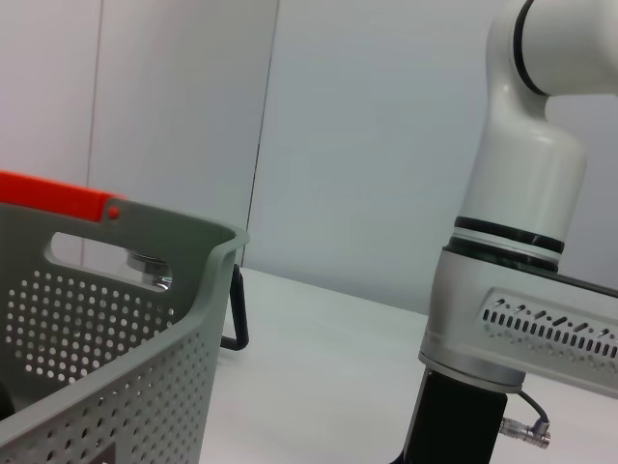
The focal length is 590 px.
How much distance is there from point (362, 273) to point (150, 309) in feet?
1.843

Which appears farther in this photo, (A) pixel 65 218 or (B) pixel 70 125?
(B) pixel 70 125

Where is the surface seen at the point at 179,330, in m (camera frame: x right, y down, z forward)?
(-0.065, 0.050, 0.311)

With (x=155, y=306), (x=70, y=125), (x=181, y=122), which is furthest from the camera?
(x=181, y=122)

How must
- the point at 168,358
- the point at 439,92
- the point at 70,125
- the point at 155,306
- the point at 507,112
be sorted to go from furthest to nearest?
the point at 439,92, the point at 70,125, the point at 155,306, the point at 507,112, the point at 168,358

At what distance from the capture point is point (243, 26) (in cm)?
84.9

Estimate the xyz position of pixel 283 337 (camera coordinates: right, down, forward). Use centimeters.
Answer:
(-2.3, 12.4, 71.9)

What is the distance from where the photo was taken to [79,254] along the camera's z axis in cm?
64.6

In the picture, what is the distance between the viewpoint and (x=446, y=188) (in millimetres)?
907

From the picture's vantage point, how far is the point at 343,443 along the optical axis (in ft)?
1.692

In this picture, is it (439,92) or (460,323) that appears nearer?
(460,323)

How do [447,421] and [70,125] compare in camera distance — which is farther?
[70,125]

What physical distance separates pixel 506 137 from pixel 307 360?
0.388 meters

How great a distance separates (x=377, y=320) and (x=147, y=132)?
1.316 ft

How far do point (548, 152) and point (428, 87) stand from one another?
0.574 metres

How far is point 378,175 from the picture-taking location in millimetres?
931

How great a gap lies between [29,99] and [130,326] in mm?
238

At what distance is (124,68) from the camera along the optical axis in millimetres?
640

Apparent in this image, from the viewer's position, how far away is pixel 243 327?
0.616 meters

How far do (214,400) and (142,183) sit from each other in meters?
0.294

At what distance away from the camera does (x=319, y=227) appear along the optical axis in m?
0.971

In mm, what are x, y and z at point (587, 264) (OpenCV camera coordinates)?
(417, 41, 869)

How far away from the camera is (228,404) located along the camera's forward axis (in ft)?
1.796
